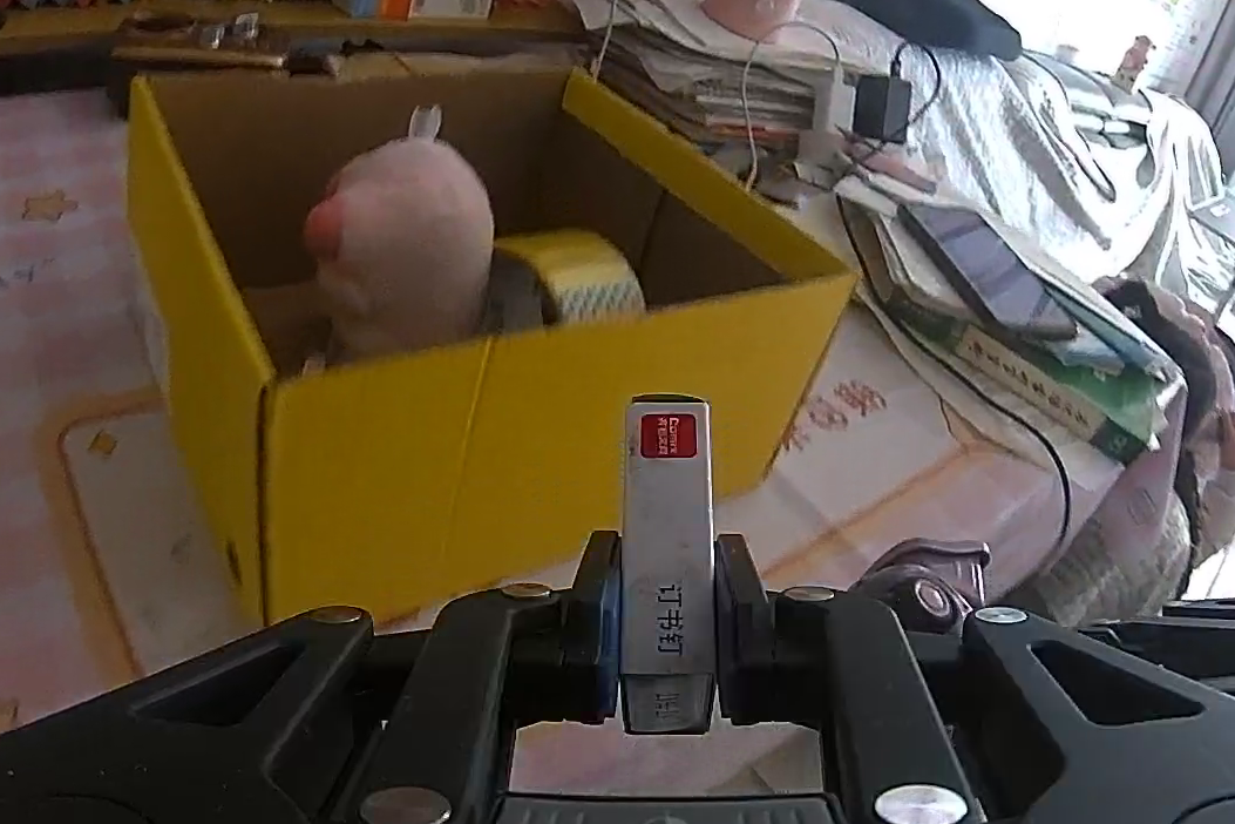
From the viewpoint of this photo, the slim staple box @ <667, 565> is 0.121 metres away.
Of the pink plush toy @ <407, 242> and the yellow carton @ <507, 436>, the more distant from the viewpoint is the pink plush toy.
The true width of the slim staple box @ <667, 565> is 0.014 metres.
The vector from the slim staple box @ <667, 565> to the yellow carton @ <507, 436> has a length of 0.152 metres.
